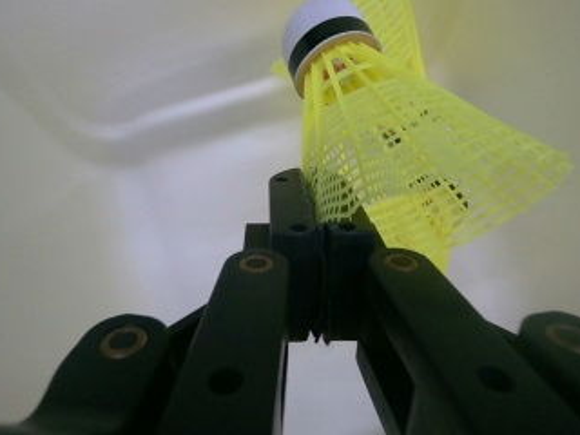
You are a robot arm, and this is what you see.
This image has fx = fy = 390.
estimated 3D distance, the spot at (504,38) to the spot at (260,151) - 0.107 metres
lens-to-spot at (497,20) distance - 0.142 metres
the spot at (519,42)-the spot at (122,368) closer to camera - The spot at (122,368)
